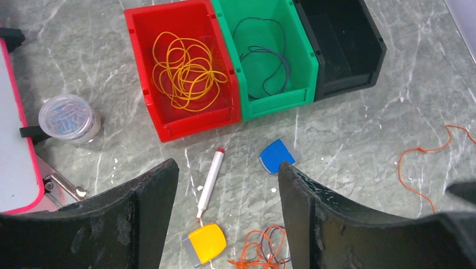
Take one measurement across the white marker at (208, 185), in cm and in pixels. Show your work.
Actual size ~ 10.7 cm
Edges: (198, 218), (221, 147)
Apparent size = sqrt((221 - 198)**2 + (218 - 147)**2) = 75 px
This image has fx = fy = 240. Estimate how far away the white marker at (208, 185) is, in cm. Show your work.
Distance = focal length * actual size / apparent size = 240 * 10.7 / 75 = 34.2 cm
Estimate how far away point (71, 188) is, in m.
0.332
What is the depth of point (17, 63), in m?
0.364
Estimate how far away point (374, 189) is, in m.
0.398
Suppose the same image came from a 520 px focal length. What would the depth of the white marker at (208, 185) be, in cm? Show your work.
Distance = focal length * actual size / apparent size = 520 * 10.7 / 75 = 74.2 cm
